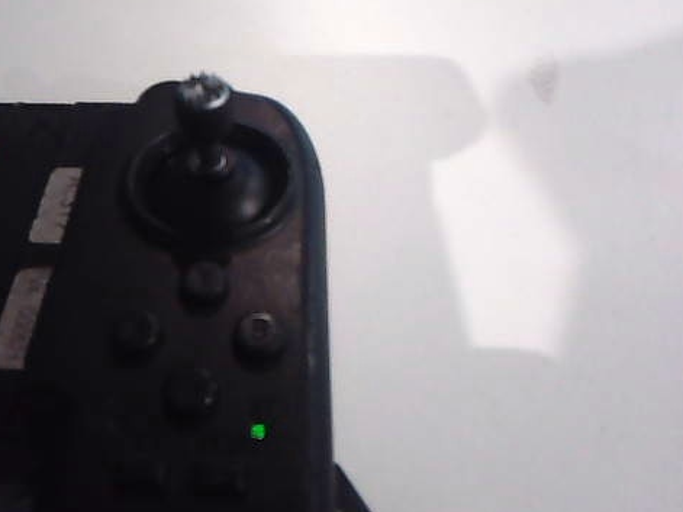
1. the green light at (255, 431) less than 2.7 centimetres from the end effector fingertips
yes
